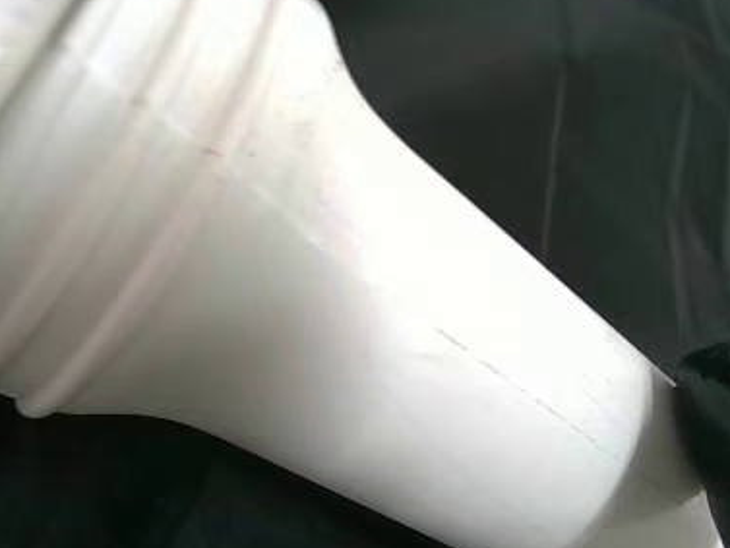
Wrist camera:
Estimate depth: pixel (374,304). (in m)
Somewhere near 0.064m.

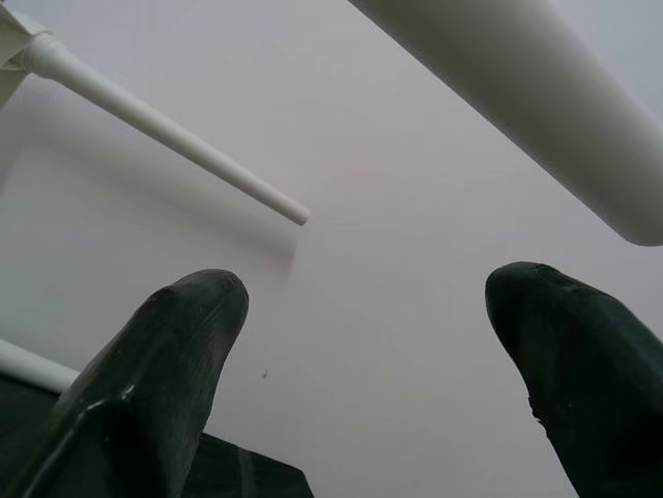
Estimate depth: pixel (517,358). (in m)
Somewhere near 0.088m.

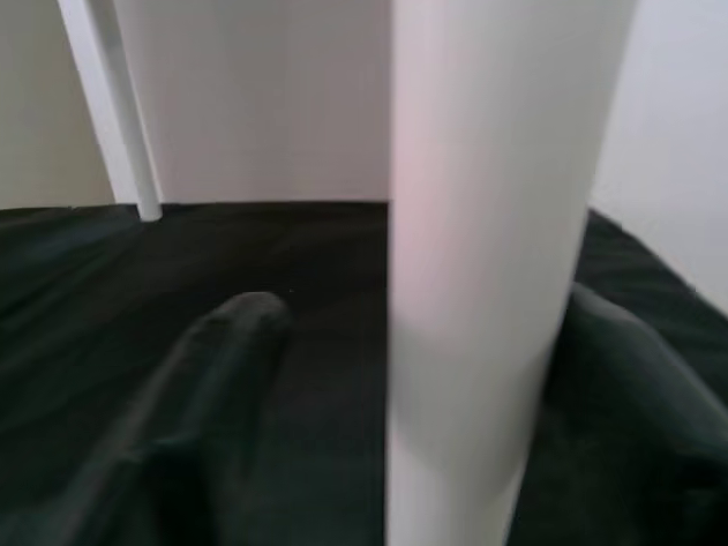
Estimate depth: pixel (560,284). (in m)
Somewhere near 0.074m.

